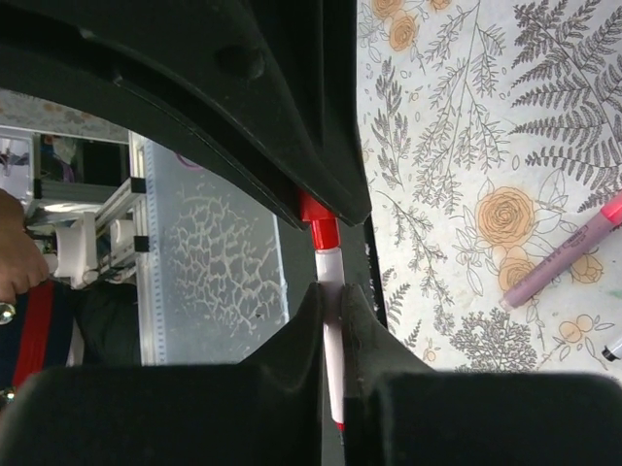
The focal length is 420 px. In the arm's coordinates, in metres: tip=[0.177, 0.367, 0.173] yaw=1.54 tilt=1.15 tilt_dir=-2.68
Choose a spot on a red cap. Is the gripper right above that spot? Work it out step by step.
Red cap: at (316, 214)
Where the gripper would land: (525, 276)
Error right in the image ≈ 0.008 m, after correcting for the viewing angle (in raw pixels, the point is left of the landing spot)
Error up in the image ≈ 0.025 m
Image right, in the arm's axes = (cos(yaw), sin(yaw)) = (cos(1.54), sin(1.54)) = (0.031, 1.000)
Image up, in the arm's axes = (-sin(yaw), cos(yaw)) = (-1.000, 0.031)
Move = error right × image right + error up × image up = 0.008 × (0.031, 1.000) + 0.025 × (-1.000, 0.031) = (-0.025, 0.009) m
Goal = tip + move = (0.177, 0.367) + (-0.025, 0.009) = (0.152, 0.376) m
Distance to move = √((-0.025)² + 0.009²) = 0.027 m
Lined up (within 0.02 m)? 0.027 ≥ 0.02, so no
